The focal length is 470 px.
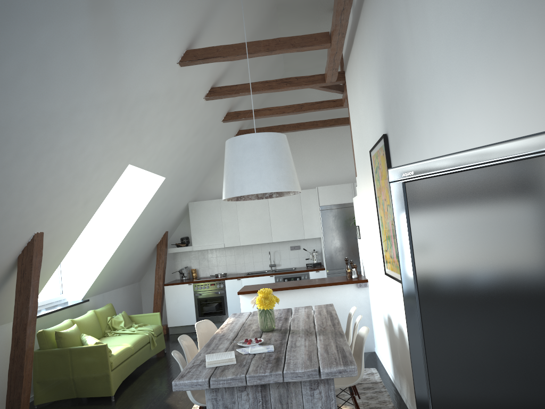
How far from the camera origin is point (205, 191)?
932cm

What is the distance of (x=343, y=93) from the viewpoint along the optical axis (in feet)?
22.2

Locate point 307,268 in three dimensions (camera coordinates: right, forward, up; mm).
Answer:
(646, 8616, -1171)

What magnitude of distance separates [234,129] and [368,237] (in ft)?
13.1

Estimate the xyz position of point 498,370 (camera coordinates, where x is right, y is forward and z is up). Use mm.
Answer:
(369, 770, -271)

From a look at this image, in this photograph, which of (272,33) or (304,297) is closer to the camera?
(304,297)

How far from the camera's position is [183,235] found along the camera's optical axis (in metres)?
9.30

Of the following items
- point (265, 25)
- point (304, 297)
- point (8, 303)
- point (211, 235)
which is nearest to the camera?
point (8, 303)

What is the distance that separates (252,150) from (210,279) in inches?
198

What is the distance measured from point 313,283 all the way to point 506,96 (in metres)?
4.83

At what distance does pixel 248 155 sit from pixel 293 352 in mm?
1579

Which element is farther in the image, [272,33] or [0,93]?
[272,33]

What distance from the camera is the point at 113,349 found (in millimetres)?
5642

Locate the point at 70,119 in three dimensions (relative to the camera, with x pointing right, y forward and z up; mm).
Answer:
(-1652, 3862, 699)

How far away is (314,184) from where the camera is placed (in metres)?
9.18

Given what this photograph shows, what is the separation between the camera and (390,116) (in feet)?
11.6

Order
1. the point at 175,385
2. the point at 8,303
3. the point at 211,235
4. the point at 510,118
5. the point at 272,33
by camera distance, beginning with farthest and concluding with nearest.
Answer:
the point at 211,235 → the point at 272,33 → the point at 8,303 → the point at 175,385 → the point at 510,118

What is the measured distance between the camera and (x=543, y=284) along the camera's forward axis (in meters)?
0.70

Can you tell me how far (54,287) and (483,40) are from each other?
27.4 meters

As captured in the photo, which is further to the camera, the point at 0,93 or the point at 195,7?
the point at 195,7

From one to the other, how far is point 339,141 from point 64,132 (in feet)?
20.1

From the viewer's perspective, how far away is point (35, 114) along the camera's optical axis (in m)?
3.44

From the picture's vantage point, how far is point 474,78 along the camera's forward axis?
1.87 meters
